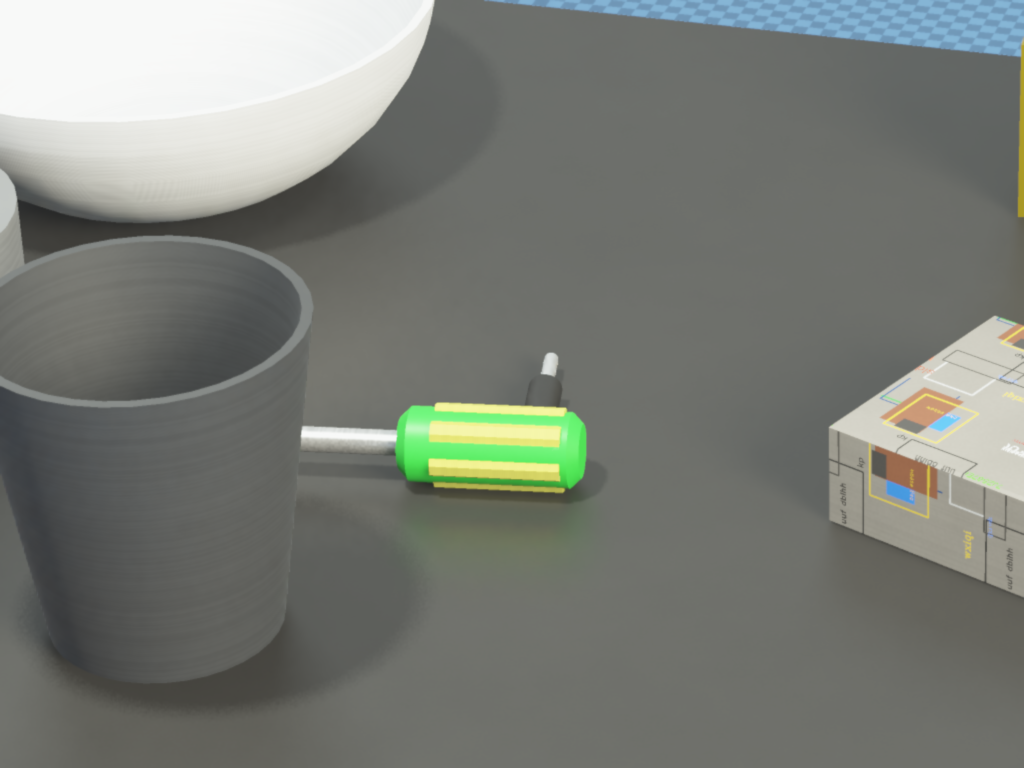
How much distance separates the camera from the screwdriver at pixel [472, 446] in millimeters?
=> The camera is separated from the screwdriver at pixel [472, 446] by 1137 millimeters.
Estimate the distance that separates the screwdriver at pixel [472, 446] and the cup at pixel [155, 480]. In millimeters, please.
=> Between the screwdriver at pixel [472, 446] and the cup at pixel [155, 480], the distance is 132 millimeters.
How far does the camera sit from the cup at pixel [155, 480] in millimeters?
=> As far as I can tell, the cup at pixel [155, 480] is 1030 millimeters from the camera.
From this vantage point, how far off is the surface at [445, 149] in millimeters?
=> The range from the camera to the surface at [445, 149] is 1333 millimeters.
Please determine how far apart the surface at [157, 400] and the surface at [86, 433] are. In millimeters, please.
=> Between the surface at [157, 400] and the surface at [86, 433], the distance is 20 millimeters.
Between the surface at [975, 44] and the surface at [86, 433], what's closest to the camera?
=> In the depth comparison of the surface at [975, 44] and the surface at [86, 433], the closer one is the surface at [86, 433].
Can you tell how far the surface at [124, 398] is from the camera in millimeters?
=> The camera sees the surface at [124, 398] at a depth of 1105 millimeters.
